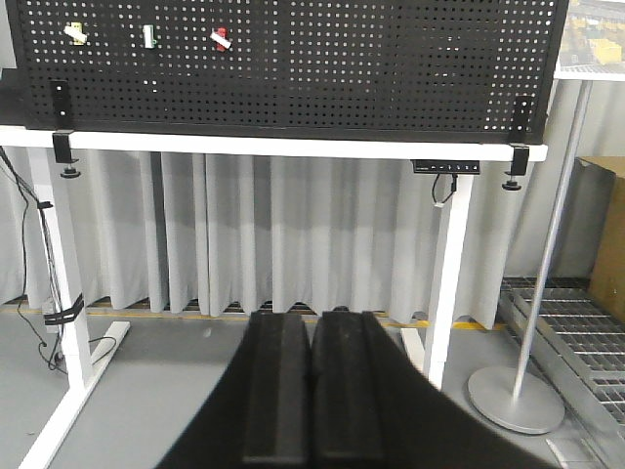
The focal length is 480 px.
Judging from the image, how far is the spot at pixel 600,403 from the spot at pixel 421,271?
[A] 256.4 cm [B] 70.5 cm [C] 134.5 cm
[B] 70.5 cm
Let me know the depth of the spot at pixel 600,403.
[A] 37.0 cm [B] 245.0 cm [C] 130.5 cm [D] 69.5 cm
[C] 130.5 cm
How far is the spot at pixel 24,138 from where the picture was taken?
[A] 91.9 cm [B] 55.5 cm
[A] 91.9 cm
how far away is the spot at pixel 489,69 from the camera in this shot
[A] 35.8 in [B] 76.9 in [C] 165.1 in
[A] 35.8 in
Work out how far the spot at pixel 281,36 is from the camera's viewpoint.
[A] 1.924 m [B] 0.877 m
[B] 0.877 m
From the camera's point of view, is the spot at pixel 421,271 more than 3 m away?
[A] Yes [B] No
[B] No
